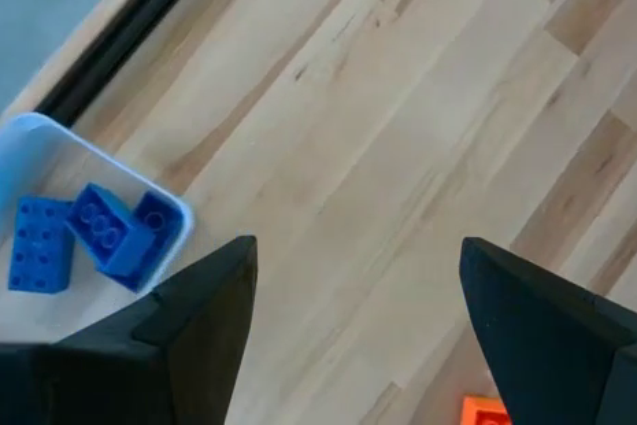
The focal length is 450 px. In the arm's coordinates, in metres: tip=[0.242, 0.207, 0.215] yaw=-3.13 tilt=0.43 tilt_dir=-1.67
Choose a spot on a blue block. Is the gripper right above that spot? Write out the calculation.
Blue block: at (41, 258)
Spot straight below the gripper: (324, 233)
Offset right in the image ≈ -0.195 m
Offset up in the image ≈ -0.017 m
Image right, in the arm's axes = (cos(yaw), sin(yaw)) = (cos(-3.13), sin(-3.13)) = (-1.000, -0.012)
Image up, in the arm's axes = (-sin(yaw), cos(yaw)) = (0.012, -1.000)
Move = offset right × image right + offset up × image up = -0.195 × (-1.000, -0.012) + (-0.017) × (0.012, -1.000) = (0.195, 0.019) m
Target = tip + move = (0.242, 0.207) + (0.195, 0.019) = (0.437, 0.226) m
Length of the move = √(0.195² + 0.019²) = 0.196 m
Lined up (within 0.02 m)? 0.196 ≥ 0.02, so no
